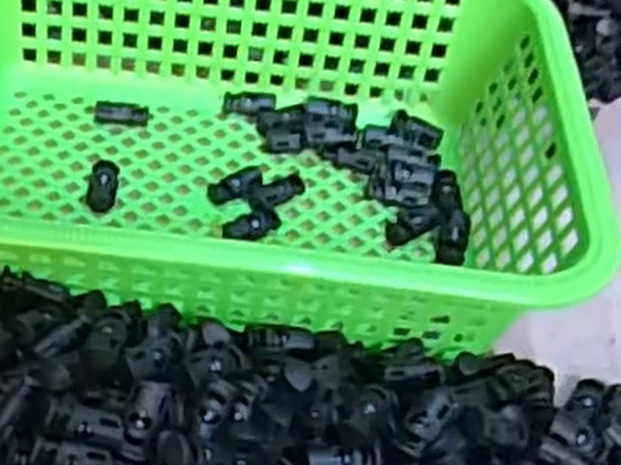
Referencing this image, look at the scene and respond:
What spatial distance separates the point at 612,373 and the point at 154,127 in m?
0.25

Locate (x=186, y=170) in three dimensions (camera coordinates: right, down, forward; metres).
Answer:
(-0.062, -0.031, 0.495)

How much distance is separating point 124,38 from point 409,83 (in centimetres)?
15.1

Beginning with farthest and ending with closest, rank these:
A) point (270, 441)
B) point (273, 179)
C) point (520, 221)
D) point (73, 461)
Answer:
point (273, 179), point (520, 221), point (270, 441), point (73, 461)

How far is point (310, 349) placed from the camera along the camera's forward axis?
0.39 metres

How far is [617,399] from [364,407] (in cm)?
12.6

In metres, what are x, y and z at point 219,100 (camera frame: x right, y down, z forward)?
(-0.049, -0.069, 0.537)

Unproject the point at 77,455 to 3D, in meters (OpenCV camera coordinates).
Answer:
(-0.074, 0.071, 0.307)

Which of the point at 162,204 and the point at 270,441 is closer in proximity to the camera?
the point at 270,441

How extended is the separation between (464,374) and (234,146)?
0.18 meters

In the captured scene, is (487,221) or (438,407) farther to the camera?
(487,221)

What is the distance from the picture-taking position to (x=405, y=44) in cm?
53.3

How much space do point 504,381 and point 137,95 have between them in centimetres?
24.9

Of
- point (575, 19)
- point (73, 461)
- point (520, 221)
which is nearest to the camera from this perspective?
point (73, 461)

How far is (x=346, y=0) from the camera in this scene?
20.52 inches

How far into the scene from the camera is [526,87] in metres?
0.48

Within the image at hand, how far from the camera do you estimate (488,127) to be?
1.676 feet

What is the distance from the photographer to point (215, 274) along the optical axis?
1.244ft

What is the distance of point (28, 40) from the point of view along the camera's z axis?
1.710 feet

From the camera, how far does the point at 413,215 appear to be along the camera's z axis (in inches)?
19.24

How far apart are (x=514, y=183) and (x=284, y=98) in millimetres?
138

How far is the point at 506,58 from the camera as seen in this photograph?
1.688 feet

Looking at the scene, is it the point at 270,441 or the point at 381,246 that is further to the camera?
the point at 381,246
